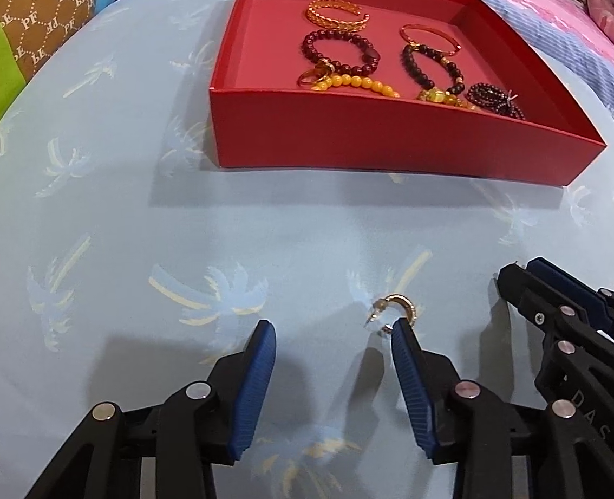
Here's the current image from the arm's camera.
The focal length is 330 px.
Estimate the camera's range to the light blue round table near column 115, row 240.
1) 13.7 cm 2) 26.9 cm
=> 1)
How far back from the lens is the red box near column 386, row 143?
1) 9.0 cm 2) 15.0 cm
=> 2)
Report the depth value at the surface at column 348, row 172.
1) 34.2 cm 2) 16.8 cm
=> 2)
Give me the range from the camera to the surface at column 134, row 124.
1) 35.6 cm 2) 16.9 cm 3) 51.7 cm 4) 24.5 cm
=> 2)
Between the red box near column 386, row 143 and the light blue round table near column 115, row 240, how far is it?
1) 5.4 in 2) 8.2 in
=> 1)
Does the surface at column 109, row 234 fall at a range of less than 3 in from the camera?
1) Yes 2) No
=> 2)
